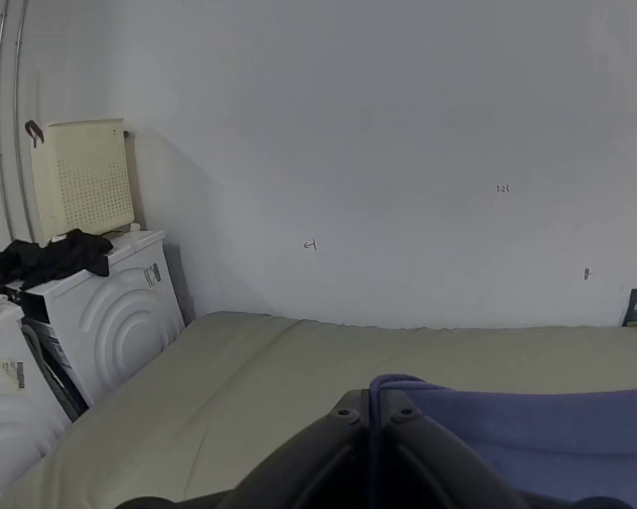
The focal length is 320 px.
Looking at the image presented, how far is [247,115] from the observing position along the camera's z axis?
1.070 metres

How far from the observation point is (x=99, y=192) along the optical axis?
1.107 m

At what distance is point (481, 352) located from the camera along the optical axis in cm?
84.4

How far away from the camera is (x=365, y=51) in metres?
0.868

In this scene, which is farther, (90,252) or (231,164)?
(231,164)

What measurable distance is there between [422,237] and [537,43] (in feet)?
2.433

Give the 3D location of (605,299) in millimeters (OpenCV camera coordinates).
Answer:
(1016, 169, 832)

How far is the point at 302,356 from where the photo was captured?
954 mm

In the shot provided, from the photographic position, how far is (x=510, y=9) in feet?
2.177

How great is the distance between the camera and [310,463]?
6.8 cm

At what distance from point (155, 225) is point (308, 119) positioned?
877 millimetres

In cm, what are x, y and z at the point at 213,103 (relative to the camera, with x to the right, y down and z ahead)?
(-41.3, -56.2, 109.9)

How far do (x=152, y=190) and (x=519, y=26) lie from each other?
1547 mm

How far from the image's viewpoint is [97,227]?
1.104m

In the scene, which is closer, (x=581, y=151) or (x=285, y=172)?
(x=581, y=151)

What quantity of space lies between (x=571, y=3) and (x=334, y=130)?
90.7 cm

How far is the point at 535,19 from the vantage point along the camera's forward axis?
0.645 m

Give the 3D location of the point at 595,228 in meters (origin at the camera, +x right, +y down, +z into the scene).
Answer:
(0.897, -0.086, 0.782)

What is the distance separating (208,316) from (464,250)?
3.260ft

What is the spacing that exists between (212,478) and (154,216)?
1.167m

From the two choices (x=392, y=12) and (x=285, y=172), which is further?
(x=285, y=172)
